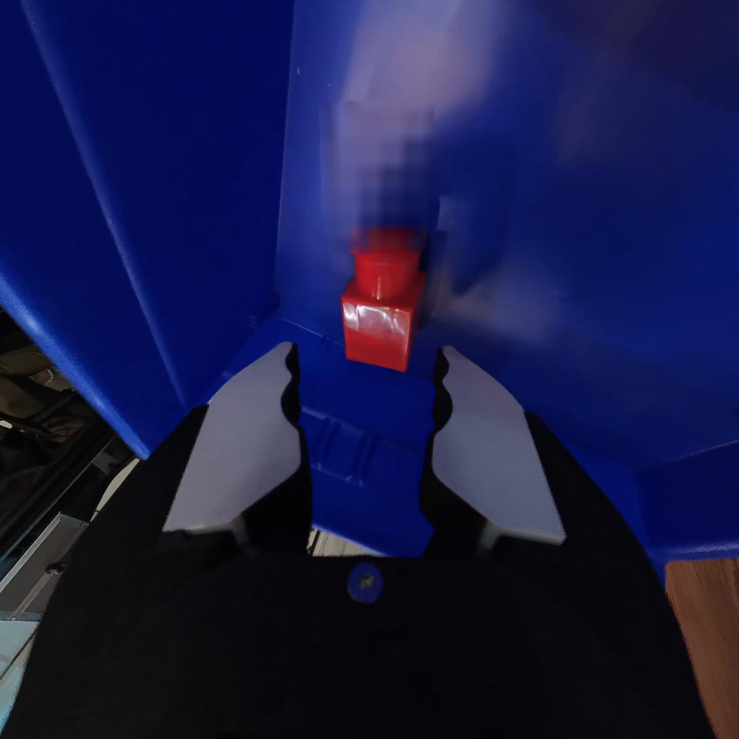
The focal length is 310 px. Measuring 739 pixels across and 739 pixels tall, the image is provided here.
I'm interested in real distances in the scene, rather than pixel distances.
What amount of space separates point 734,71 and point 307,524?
16.1 cm

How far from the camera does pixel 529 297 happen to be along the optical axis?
5.43 inches

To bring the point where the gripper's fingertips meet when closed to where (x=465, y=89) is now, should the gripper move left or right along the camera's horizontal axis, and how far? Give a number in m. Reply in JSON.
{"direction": "right", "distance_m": 0.030}

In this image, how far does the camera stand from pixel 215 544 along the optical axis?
2.27 inches

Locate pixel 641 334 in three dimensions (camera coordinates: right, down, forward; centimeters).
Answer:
(11.9, -1.5, 13.5)

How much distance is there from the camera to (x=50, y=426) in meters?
1.411

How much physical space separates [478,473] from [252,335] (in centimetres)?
15.1

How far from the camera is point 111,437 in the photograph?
0.695 m

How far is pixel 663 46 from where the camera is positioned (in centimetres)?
7.8

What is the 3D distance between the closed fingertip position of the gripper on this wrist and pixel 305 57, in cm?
10.3

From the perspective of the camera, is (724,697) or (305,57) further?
(724,697)

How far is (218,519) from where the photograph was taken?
62mm

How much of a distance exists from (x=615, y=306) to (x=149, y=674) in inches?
6.77

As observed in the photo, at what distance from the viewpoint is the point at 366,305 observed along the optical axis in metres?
0.127

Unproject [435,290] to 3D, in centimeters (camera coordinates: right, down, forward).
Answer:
(3.2, -3.8, 14.9)

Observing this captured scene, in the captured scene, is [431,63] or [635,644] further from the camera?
[431,63]

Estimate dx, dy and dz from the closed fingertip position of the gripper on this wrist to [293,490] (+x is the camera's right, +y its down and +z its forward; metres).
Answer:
(-0.016, 0.037, -0.074)

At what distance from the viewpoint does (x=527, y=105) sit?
9.3cm

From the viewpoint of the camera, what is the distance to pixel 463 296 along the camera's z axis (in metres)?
0.147

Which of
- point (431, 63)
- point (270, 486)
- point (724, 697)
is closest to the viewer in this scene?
point (270, 486)

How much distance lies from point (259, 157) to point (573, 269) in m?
0.127

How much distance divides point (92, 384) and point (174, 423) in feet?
0.191

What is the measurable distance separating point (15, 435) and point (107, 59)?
206.1 cm

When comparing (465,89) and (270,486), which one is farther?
(465,89)

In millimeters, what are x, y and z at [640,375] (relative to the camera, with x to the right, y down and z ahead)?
(131, 3, 150)

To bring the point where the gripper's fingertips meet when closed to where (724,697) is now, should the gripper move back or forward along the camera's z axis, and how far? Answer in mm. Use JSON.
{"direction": "forward", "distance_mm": 157}

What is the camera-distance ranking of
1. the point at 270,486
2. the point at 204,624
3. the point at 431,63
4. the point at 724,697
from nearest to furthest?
1. the point at 204,624
2. the point at 270,486
3. the point at 431,63
4. the point at 724,697
